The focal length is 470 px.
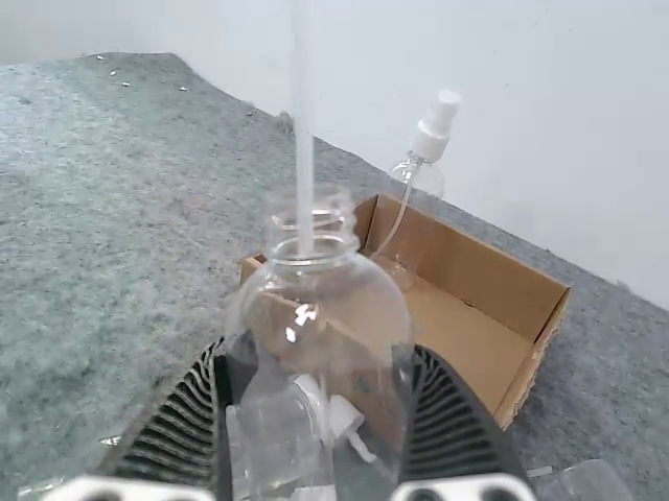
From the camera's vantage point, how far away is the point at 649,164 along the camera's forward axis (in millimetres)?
394

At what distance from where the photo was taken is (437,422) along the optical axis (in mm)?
92

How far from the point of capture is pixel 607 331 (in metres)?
0.38

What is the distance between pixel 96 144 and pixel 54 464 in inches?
12.94

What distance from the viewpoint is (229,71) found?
627 millimetres

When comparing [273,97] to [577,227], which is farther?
[273,97]

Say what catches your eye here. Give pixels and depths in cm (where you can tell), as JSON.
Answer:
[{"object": "clear bottle", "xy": [314, 312]}, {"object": "box wall", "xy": [492, 277], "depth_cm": 35.3}]

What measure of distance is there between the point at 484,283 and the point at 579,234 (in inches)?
5.99

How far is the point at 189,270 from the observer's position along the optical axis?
13.00 inches

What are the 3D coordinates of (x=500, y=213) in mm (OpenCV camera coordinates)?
(161, -39, 487)

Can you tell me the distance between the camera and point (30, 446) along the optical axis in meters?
0.21

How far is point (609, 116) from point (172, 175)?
1.258 ft

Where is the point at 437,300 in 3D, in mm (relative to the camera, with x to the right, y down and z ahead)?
(72, 38, 366)

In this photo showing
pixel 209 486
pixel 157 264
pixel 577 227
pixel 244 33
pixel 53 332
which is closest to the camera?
pixel 209 486

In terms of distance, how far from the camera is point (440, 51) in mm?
457

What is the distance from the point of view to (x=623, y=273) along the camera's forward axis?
0.44 metres

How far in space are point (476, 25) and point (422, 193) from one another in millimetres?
207

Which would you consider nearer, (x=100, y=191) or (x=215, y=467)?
(x=215, y=467)
